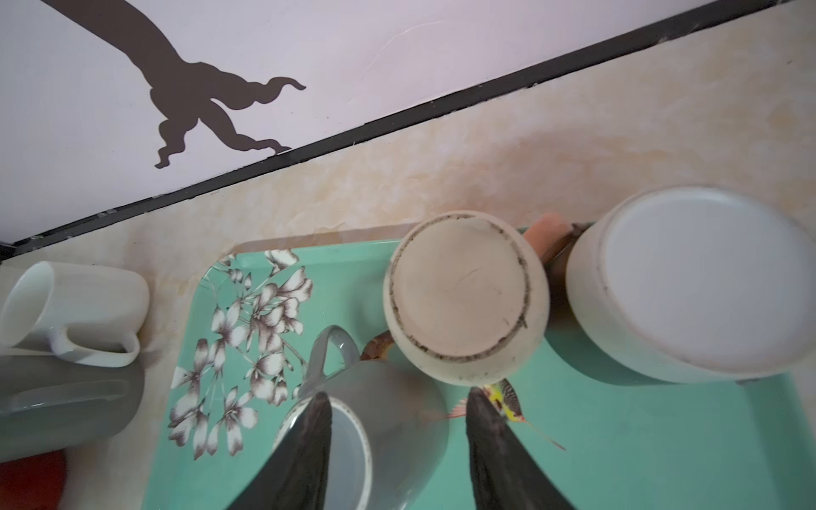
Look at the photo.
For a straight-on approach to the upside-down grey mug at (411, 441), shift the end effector 1 cm to the right and 7 cm down.
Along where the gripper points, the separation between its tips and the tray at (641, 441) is 4 cm.
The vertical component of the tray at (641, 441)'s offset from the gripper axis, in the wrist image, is 9 cm down.
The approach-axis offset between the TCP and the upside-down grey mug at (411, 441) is 3 cm.
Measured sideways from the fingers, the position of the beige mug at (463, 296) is 3 cm to the right.
